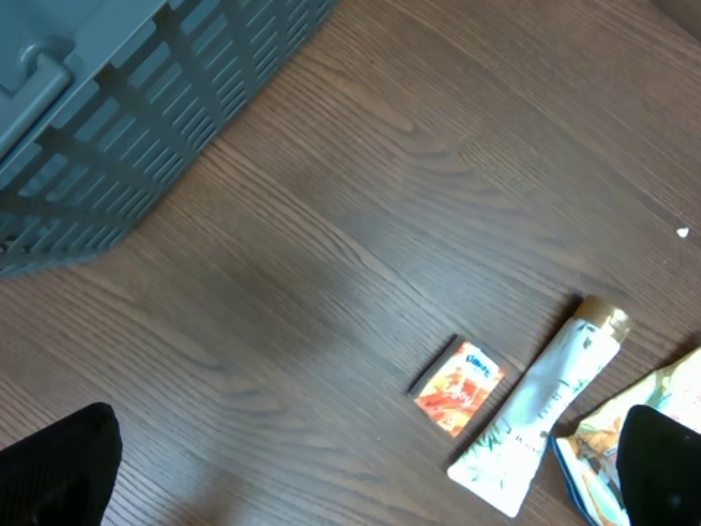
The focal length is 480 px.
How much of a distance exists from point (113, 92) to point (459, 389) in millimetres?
342

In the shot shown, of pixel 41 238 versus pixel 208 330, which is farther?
pixel 208 330

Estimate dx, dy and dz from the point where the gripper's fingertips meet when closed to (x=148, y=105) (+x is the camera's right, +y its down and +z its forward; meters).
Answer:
(-0.114, -0.121, 0.170)

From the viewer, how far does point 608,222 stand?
0.461 metres

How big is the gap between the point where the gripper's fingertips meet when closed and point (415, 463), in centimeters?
38.5

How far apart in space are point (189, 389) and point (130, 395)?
0.052 meters

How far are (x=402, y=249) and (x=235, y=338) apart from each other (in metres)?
0.174

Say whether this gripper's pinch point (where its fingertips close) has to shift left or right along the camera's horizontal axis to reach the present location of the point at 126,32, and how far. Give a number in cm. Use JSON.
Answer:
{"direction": "left", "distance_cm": 9.4}

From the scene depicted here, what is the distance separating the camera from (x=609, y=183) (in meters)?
0.462

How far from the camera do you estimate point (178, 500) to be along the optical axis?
0.429 meters

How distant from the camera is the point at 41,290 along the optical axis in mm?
426

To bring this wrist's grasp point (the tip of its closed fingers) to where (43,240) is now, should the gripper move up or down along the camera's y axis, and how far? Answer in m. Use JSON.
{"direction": "up", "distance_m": 0.048}

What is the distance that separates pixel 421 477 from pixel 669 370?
0.259 meters

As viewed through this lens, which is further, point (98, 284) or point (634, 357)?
point (634, 357)

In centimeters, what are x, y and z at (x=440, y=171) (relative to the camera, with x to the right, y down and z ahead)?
(8.6, -8.7, 45.2)

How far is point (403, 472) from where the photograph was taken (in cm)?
44.2

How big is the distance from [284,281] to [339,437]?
15.4 centimetres

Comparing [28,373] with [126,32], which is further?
[28,373]

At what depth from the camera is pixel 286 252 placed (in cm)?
44.1

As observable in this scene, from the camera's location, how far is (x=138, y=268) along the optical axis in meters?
0.432

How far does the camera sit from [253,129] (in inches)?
17.41

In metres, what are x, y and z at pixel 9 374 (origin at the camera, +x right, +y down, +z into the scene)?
(-0.301, 0.099, 0.423)

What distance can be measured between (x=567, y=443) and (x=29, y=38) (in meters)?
0.613

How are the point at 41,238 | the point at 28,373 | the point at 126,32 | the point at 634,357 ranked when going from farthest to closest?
the point at 634,357, the point at 28,373, the point at 41,238, the point at 126,32

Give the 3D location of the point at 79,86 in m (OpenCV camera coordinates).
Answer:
(-0.111, -0.072, 0.195)

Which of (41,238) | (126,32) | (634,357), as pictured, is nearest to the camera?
(126,32)

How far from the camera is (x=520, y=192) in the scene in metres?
0.456
